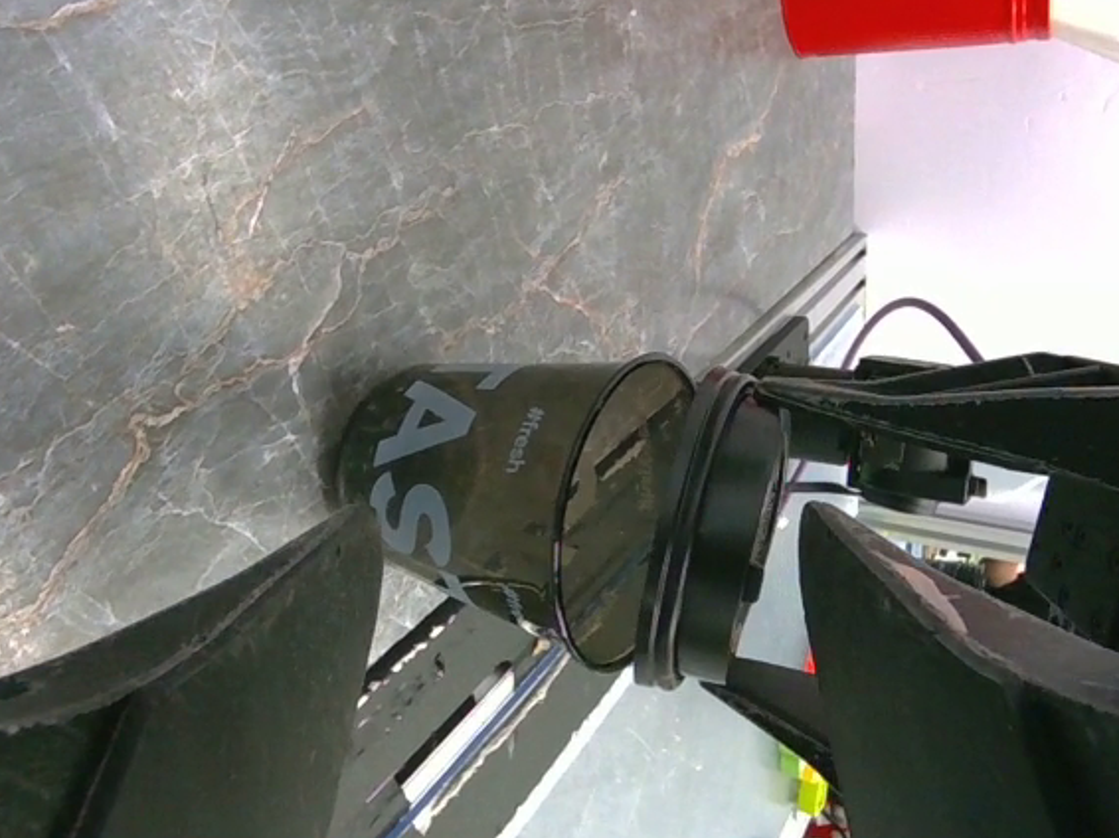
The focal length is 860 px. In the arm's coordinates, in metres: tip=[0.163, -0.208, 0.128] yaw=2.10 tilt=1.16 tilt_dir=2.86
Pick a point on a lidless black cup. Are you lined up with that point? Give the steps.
Lidless black cup: pixel (505, 459)
Spot straight below the gripper: (161, 439)
Gap right in the picture ≈ 0.044 m
Gap up in the picture ≈ -0.006 m
Picture right, in the arm's axes = (cos(yaw), sin(yaw)) = (cos(2.10), sin(2.10)) = (-0.505, 0.863)
Picture up, in the arm's axes = (-sin(yaw), cos(yaw)) = (-0.863, -0.505)
Move = gap right × picture right + gap up × picture up = 0.044 × (-0.505, 0.863) + (-0.006) × (-0.863, -0.505) = (-0.017, 0.041) m
New position = tip + move = (0.163, -0.208) + (-0.017, 0.041) = (0.146, -0.167) m
Length of the move = √((-0.017)² + 0.041²) = 0.044 m
Lined up (within 0.02 m)? 0.044 ≥ 0.02, so no
